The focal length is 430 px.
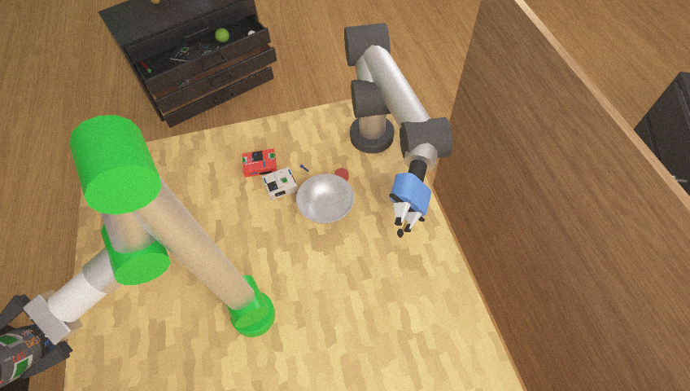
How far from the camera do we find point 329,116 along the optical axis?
133.6cm

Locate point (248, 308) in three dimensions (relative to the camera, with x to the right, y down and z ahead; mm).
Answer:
(-195, 228, 864)

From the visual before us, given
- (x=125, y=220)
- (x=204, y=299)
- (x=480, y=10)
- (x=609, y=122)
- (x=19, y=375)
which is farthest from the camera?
(x=480, y=10)

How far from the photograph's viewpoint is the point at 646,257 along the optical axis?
0.84m

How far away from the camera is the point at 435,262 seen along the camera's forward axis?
3.474 feet

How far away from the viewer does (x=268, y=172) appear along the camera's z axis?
1.21 m

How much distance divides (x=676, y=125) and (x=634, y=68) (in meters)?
1.44

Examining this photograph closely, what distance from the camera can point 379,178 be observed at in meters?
1.20

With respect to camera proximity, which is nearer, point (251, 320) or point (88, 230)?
point (251, 320)

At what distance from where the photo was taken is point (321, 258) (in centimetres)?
107.3

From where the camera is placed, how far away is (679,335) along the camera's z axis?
2.635ft

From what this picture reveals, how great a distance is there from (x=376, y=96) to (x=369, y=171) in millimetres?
221

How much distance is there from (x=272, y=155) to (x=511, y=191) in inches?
28.38

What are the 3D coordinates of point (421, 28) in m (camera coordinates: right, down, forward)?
(0.468, -1.029, 2.621)

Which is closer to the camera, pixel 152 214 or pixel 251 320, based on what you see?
pixel 152 214

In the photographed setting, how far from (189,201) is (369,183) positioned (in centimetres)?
50.0

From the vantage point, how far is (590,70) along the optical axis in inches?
93.72
